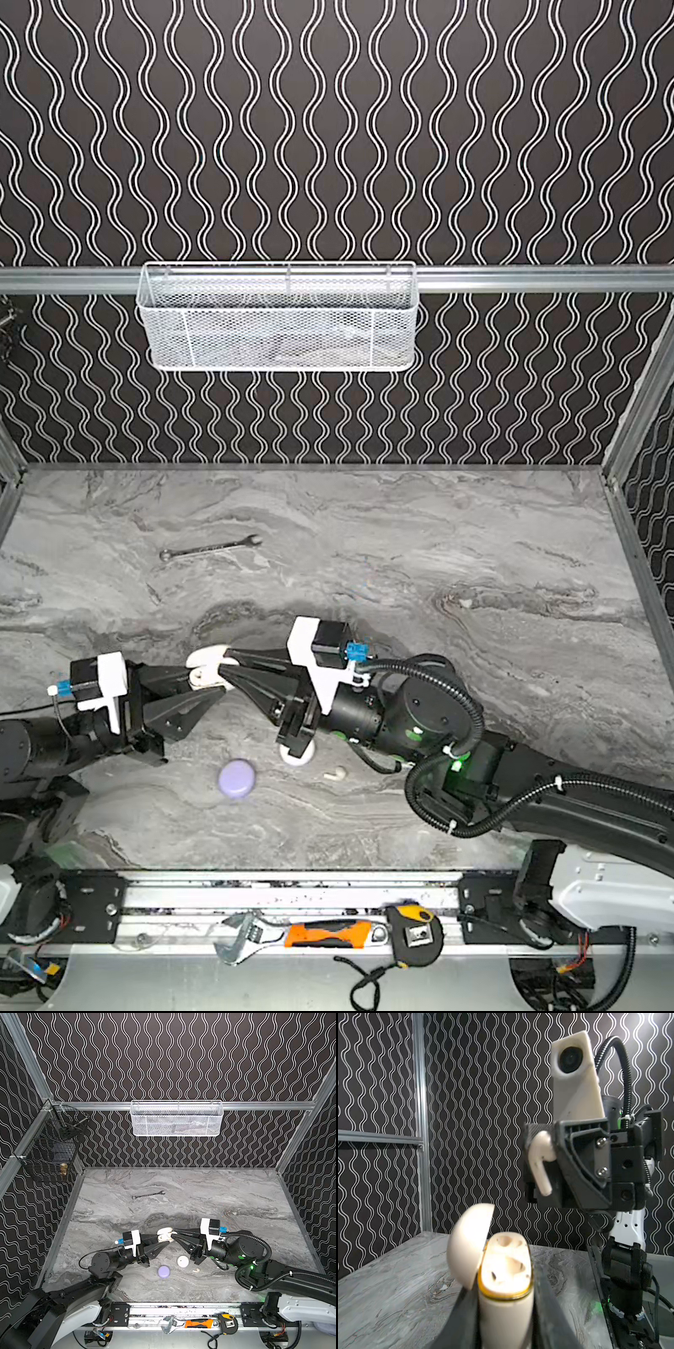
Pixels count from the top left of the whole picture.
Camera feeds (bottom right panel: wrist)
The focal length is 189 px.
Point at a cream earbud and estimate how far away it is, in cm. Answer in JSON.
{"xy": [540, 1159], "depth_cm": 10.0}
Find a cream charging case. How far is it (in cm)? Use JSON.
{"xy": [506, 1274], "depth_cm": 6.9}
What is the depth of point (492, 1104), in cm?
78.1
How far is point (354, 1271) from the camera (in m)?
0.576
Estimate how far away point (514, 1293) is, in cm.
6.5
